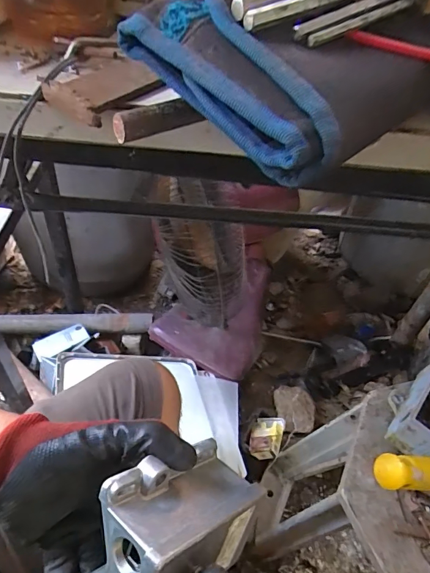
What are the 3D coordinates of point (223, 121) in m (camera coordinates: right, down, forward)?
(0.002, -0.084, 0.244)

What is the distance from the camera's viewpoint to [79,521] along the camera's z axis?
0.26 m

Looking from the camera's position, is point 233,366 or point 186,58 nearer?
point 186,58

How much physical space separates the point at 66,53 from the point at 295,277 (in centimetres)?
107.5

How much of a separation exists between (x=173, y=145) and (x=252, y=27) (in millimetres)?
96

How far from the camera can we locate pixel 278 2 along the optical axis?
0.842 ft

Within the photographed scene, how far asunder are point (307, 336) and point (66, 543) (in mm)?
944

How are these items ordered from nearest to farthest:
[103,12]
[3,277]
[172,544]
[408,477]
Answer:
[172,544] < [408,477] < [103,12] < [3,277]

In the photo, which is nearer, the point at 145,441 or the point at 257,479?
the point at 145,441

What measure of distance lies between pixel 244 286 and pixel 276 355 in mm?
215

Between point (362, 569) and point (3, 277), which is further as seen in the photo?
point (3, 277)

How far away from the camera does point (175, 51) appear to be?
247 mm

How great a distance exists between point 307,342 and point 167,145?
2.783 ft

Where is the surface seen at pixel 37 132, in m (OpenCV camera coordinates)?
(-0.134, -0.110, 0.319)

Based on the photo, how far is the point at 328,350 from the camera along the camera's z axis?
1056mm

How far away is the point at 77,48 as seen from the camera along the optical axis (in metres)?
0.34

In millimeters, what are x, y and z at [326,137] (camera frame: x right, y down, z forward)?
(53, -70, 229)

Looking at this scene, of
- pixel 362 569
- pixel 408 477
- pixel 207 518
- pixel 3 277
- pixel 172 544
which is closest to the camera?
pixel 172 544

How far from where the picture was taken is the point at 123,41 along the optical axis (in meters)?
0.26

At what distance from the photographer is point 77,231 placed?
37.56 inches

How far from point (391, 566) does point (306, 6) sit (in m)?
0.50

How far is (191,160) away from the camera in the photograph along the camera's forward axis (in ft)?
1.11

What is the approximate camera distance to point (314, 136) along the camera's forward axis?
234 mm
